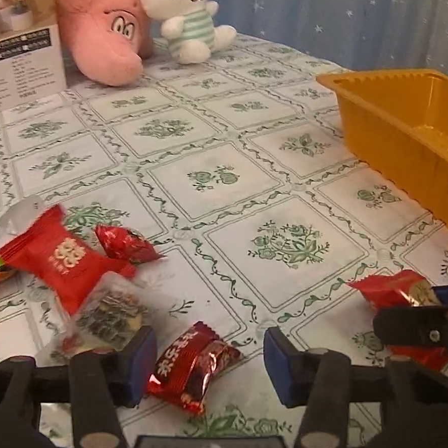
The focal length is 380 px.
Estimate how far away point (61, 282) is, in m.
0.185
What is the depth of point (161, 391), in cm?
15.6
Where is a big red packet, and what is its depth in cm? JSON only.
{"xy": [65, 261], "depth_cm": 18.8}
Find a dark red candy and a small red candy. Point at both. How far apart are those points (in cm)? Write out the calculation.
Dark red candy: at (196, 367), depth ≈ 16.1 cm
Small red candy: at (126, 243), depth ≈ 21.2 cm
Difference in the image plane ≈ 6.9 cm
Depth difference = 21.2 - 16.1 = 5.1 cm
Straight-line distance = √(difference in the image plane² + depth difference²) = √(6.9² + 5.1²) = 8.6 cm
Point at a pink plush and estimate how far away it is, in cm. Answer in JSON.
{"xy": [99, 30], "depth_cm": 40.7}
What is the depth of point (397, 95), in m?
0.337
